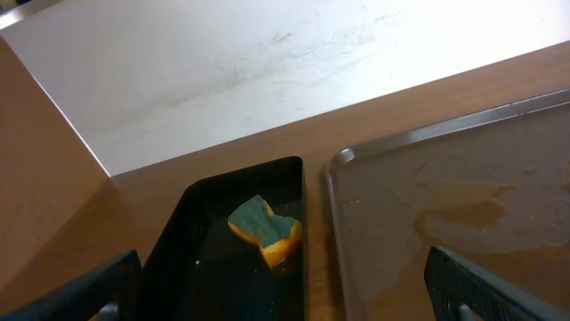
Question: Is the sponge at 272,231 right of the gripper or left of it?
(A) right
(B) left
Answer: B

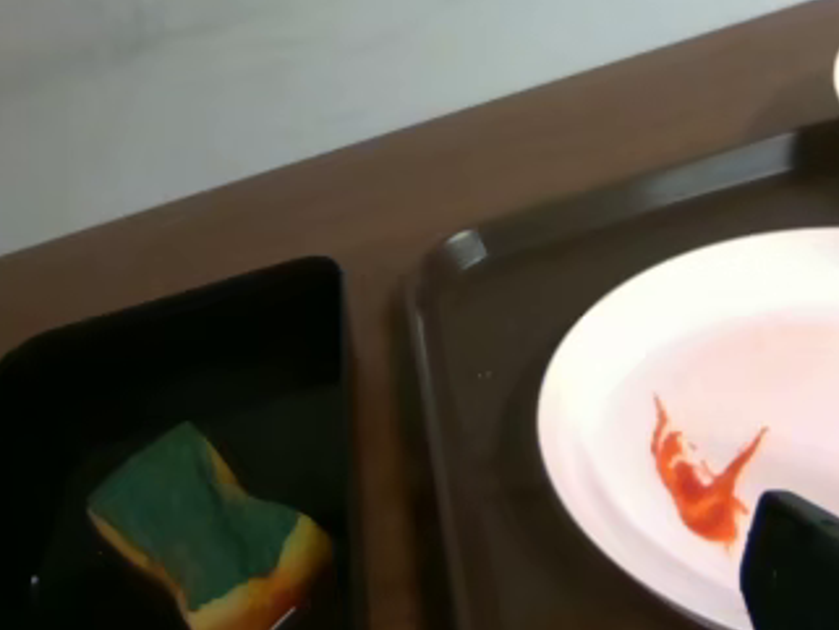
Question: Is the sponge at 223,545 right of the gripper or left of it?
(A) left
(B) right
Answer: A

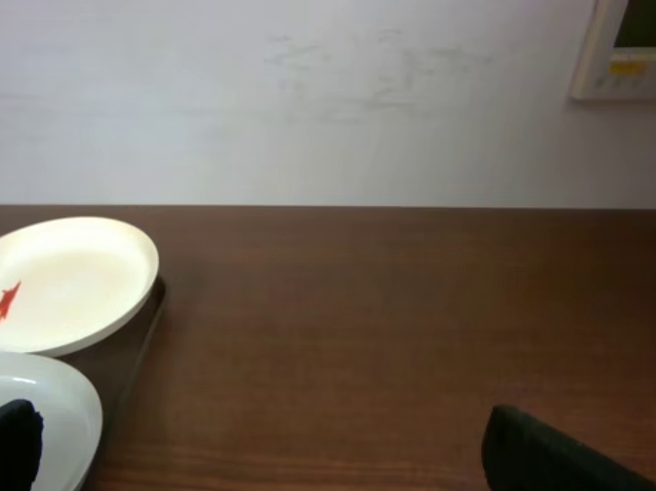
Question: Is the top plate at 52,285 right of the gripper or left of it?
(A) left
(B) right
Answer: A

